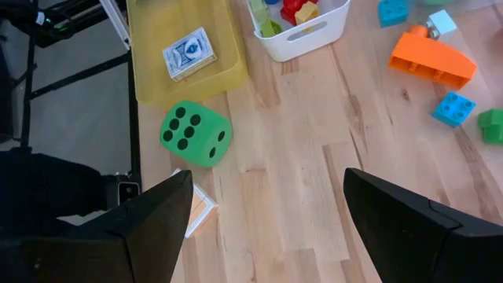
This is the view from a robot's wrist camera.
(1) Between the small blue block seen at 454,108 and the green die seen at 196,130, which has the smaller pixel column number, counting from the image's left edge: the green die seen at 196,130 or the small blue block seen at 454,108?
Solution: the green die
(2) To wedge a folded napkin into the gap between the green die seen at 196,130 and the small blue block seen at 454,108, which side of the small blue block seen at 454,108 should it go against, from the camera's view: left or right?
Solution: left
(3) If a lid made to fit the small blue block seen at 454,108 were put over the green die seen at 196,130, would it be too small?
Solution: yes
